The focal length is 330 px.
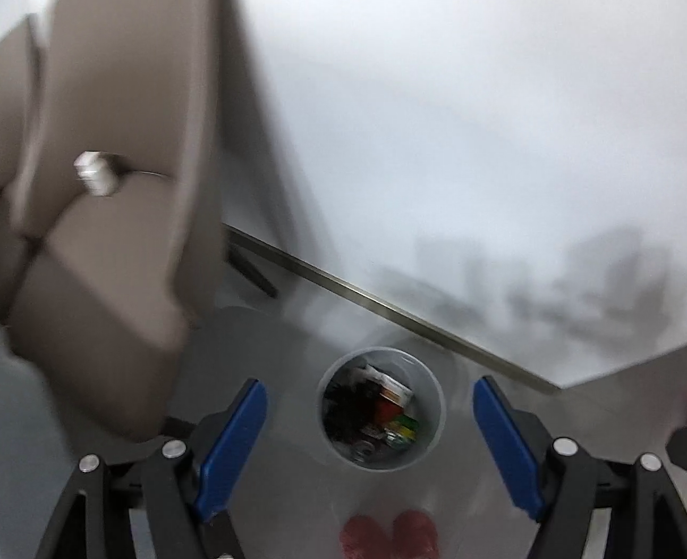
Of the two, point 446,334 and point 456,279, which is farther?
point 446,334

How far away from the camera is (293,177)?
57.5cm

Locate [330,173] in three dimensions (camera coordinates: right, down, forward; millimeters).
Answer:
(-23, -173, 517)

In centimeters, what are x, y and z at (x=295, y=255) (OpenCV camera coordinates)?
(-12.7, -6.4, 86.1)

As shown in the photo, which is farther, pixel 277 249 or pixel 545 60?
pixel 277 249

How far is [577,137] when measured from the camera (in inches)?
9.85

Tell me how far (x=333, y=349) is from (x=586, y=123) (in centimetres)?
75.5

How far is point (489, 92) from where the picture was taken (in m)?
0.272

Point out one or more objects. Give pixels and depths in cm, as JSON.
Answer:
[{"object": "taupe chair", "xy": [118, 218], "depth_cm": 47.1}, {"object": "grey round bin", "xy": [425, 410], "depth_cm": 63.8}, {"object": "white round table", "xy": [473, 139], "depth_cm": 33.3}]

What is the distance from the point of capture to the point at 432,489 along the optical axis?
681 mm

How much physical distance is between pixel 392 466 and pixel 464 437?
1.081ft

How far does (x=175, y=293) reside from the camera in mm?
366

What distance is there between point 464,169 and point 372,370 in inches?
19.75

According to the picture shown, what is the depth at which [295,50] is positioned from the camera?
0.335 meters

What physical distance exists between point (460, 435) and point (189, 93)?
0.906m

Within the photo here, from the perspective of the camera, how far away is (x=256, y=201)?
71.7 centimetres

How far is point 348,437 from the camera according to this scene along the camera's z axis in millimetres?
677

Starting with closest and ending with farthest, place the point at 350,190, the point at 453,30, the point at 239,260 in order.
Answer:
the point at 453,30, the point at 350,190, the point at 239,260
